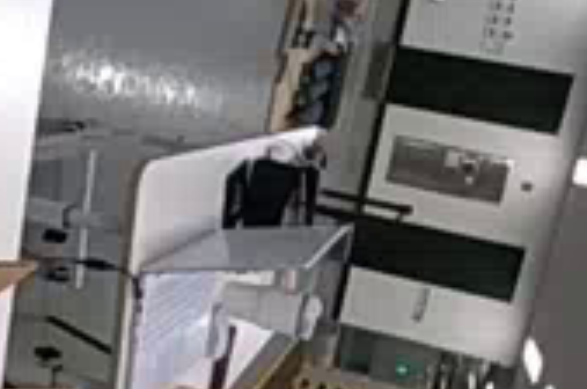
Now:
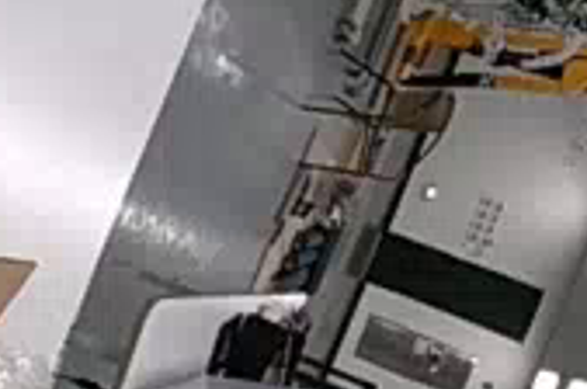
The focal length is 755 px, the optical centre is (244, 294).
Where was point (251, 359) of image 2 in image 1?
[267, 204]
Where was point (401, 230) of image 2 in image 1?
[413, 41]
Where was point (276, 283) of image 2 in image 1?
[290, 122]
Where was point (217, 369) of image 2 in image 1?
[233, 222]
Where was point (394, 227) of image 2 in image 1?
[405, 39]
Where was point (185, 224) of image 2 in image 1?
[183, 78]
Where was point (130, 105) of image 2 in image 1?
out of view
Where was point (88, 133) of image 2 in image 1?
out of view
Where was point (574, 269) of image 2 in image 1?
out of view
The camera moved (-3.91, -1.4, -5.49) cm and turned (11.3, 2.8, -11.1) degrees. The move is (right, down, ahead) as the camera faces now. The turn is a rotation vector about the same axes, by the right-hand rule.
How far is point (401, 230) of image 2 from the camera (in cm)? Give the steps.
In image 1: (413, 41)
Lens distortion: small
With the camera's turn undone = (413, 41) rotated by (-11.3, -2.8, 11.1) degrees = (398, 230)
Parallax in x = 398 − 401 = -3 px, too small to triangulate
Depth by eye ≈ 891.1 cm
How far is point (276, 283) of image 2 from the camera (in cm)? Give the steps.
In image 1: (290, 122)
Lens distortion: small
With the camera's turn undone = (290, 122) rotated by (-11.3, -2.8, 11.1) degrees = (270, 281)
Parallax in x = 270 − 276 = -6 px, too small to triangulate
Depth by eye ≈ 499.2 cm
